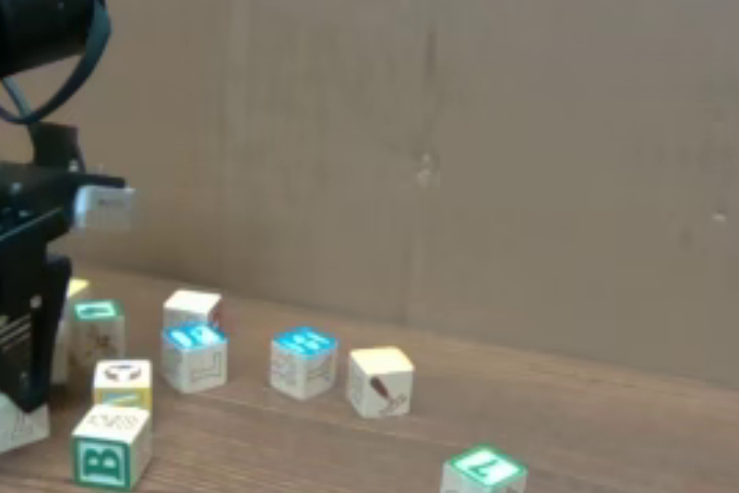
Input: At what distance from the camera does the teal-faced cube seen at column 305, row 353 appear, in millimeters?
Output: 530
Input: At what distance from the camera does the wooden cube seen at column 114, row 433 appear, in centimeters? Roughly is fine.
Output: 44
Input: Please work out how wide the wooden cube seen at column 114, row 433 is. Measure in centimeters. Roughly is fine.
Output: 4
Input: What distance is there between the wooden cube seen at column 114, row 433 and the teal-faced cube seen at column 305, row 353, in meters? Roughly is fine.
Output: 0.13
